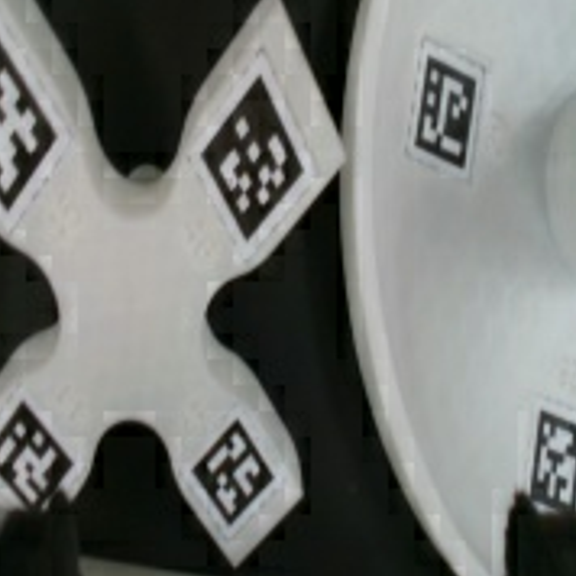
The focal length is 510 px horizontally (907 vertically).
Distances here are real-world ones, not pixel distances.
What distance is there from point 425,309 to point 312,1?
0.078 meters

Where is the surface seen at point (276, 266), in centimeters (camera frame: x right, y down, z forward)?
(-0.4, -0.4, 19.0)

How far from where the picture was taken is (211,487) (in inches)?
6.58

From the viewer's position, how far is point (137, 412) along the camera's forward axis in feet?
0.506

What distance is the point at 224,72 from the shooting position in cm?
12.8

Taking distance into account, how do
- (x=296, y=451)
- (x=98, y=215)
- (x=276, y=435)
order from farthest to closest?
(x=296, y=451) > (x=276, y=435) > (x=98, y=215)

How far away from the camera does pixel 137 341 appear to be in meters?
0.146

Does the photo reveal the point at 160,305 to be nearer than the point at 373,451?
Yes

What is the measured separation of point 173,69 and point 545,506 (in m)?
0.169

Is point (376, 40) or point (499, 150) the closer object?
point (376, 40)

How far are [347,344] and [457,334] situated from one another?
41 mm

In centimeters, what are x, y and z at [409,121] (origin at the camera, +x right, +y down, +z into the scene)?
(4.5, -3.5, 19.3)

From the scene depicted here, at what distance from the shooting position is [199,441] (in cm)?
16.0

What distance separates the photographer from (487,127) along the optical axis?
19.9 cm

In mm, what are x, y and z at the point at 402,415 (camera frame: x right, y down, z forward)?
(39, 25, 178)

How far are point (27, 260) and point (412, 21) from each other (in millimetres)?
148

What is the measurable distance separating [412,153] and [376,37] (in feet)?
0.101

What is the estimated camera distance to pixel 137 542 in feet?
0.602

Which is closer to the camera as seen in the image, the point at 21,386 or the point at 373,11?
the point at 21,386

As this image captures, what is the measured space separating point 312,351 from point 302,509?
3.4 centimetres

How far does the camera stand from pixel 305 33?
0.627 ft

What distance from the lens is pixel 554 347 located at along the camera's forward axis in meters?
0.203

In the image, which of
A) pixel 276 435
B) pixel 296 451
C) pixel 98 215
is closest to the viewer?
pixel 98 215
